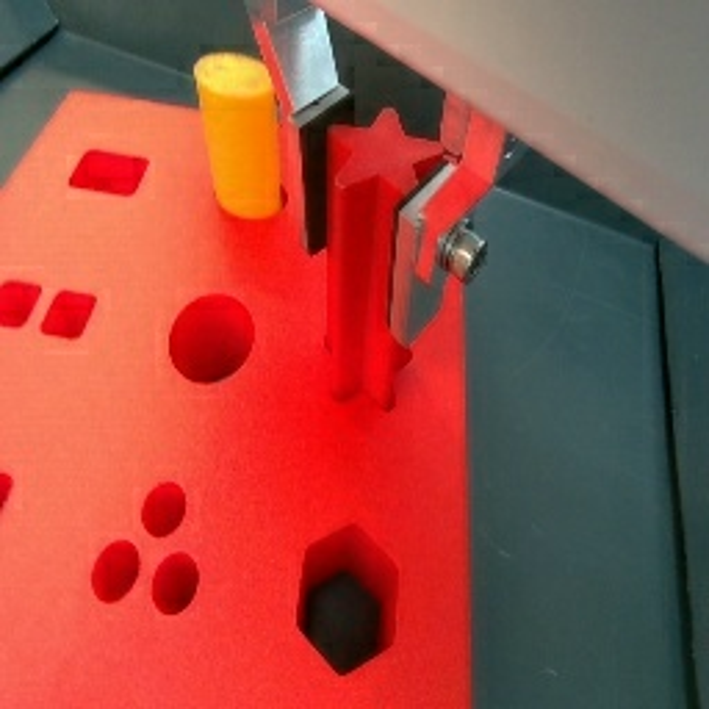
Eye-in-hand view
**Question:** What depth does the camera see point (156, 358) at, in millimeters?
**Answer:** about 177 mm

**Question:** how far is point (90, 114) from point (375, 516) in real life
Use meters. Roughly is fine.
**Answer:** about 0.23 m

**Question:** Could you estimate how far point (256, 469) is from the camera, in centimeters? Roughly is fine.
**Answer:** about 16 cm

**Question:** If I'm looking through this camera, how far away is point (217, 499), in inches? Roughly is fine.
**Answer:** about 6 in

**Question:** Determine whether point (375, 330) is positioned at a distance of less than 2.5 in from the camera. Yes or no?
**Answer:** no

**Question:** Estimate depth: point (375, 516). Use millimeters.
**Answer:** about 156 mm

